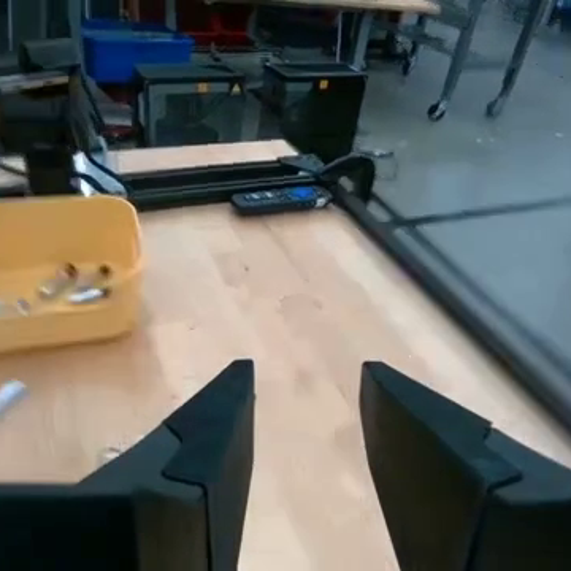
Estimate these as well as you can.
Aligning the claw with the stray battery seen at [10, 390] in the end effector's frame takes 21.3 cm left and 16.4 cm down.
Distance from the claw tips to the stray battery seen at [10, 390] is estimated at 37.2 cm.
